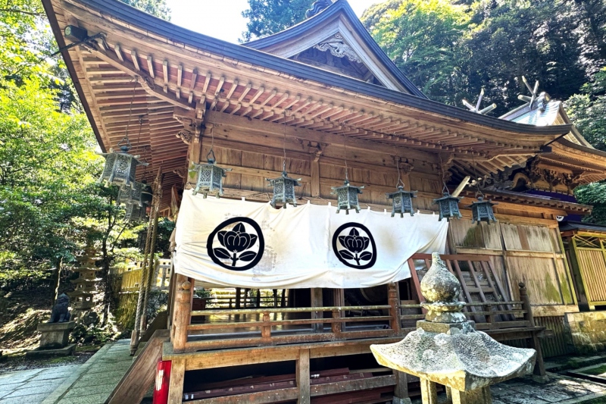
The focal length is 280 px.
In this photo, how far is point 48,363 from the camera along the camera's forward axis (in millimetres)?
9312

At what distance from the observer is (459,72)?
24.7 m

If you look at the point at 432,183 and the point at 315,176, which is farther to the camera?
the point at 432,183

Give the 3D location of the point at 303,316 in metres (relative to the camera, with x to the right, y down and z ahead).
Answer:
(0.01, 2.63, 6.46)

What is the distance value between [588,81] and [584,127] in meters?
9.62

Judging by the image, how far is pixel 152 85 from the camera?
4035 mm

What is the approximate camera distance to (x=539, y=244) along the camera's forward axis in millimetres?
8500

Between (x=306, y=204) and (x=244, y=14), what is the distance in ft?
85.1

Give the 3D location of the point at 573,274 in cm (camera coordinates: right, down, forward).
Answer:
(887, 238, 921)

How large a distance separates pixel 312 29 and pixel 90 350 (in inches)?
548

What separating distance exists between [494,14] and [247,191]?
106 feet

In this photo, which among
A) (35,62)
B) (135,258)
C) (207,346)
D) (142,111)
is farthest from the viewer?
(135,258)

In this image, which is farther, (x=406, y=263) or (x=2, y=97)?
(x=2, y=97)

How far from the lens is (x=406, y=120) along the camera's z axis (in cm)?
516

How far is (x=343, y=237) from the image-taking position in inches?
213

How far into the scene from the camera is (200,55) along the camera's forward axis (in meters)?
3.61

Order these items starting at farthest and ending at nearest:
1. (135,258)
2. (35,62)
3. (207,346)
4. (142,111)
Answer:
1. (135,258)
2. (35,62)
3. (142,111)
4. (207,346)

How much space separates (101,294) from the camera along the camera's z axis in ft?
47.8

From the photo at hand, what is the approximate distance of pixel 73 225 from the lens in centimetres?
1292

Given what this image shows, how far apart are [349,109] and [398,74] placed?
4.20 meters

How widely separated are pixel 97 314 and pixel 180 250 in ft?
41.8

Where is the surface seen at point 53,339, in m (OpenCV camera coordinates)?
(-9.35, 5.17, 10.53)

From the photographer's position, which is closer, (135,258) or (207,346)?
(207,346)
